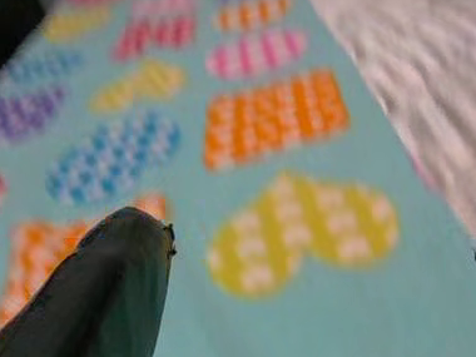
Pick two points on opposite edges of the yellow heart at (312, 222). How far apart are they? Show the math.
Actual size ~ 13.2 cm
Opposite edges: (206, 254), (390, 199)
Size in pixels = sqrt((390 - 206)**2 + (254 - 199)**2) = 192 px
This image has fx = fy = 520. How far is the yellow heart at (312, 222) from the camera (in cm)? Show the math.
Depth = focal length * actual size / size in pixels = 520 * 13.2 / 192 = 35.8 cm
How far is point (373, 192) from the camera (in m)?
0.37
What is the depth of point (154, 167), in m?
0.47
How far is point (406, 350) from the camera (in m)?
0.26
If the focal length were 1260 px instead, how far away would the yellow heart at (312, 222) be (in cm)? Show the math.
Depth = focal length * actual size / size in pixels = 1260 * 13.2 / 192 = 86.6 cm
